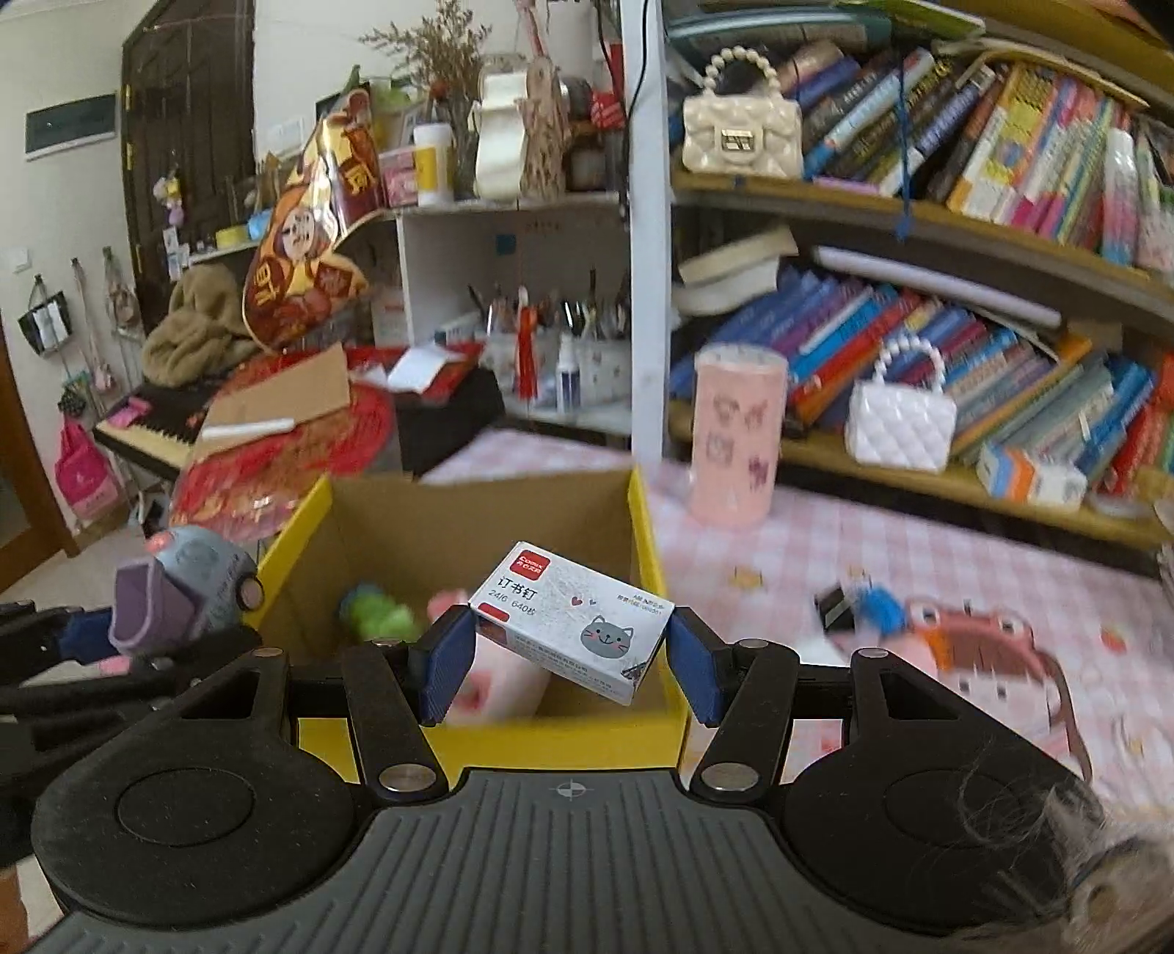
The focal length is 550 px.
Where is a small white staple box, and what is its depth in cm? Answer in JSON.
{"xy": [577, 624], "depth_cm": 13.7}
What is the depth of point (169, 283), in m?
1.590
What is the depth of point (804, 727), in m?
0.311
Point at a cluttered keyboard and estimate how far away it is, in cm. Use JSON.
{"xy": [147, 434], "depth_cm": 78.2}
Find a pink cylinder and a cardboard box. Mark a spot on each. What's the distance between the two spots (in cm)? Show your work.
Pink cylinder: at (737, 434), depth ≈ 46.7 cm
Cardboard box: at (650, 543), depth ≈ 30.5 cm
Gap in the image plane ≈ 13.0 cm
Depth gap = 46.7 - 30.5 = 16.2 cm
Total distance = √(gap in the image plane² + depth gap²) = √(13.0² + 16.2²) = 20.8 cm
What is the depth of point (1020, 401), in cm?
46.6
